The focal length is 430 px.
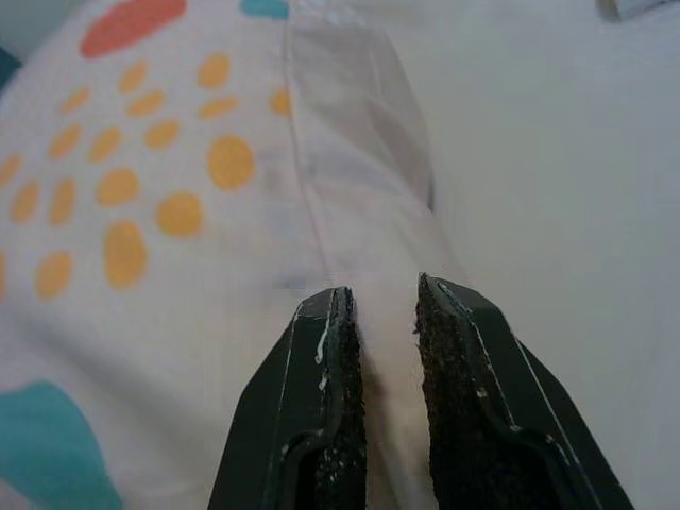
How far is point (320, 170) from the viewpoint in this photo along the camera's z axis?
140 mm

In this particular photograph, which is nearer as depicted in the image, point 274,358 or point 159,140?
point 274,358

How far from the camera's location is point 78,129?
6.56 inches

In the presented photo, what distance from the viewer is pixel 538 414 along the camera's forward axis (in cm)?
6.3

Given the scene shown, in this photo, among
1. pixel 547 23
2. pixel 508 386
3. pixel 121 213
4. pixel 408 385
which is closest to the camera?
pixel 508 386

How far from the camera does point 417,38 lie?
1.035ft

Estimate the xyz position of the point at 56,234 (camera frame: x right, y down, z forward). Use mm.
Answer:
(-91, -8, 139)

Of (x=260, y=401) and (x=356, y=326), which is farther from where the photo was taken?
(x=356, y=326)

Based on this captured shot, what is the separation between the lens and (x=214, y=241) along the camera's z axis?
129mm

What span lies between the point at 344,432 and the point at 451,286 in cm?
4.4

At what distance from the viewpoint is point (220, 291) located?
4.81 inches

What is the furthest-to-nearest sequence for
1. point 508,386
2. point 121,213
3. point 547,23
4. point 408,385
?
point 547,23, point 121,213, point 408,385, point 508,386

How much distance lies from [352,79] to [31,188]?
132mm

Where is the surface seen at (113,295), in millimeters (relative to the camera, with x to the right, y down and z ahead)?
(-65, 11, 122)

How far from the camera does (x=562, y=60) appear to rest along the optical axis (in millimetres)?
221

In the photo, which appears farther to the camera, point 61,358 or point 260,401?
point 61,358

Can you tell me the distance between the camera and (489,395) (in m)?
0.07

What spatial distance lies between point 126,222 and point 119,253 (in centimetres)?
1.1

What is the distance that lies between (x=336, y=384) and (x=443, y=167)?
7.18 inches

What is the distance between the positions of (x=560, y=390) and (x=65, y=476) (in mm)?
118

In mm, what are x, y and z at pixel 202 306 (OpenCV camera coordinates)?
(-38, 13, 119)

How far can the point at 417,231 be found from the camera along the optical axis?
13.5 cm

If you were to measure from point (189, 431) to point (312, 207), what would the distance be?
70 mm
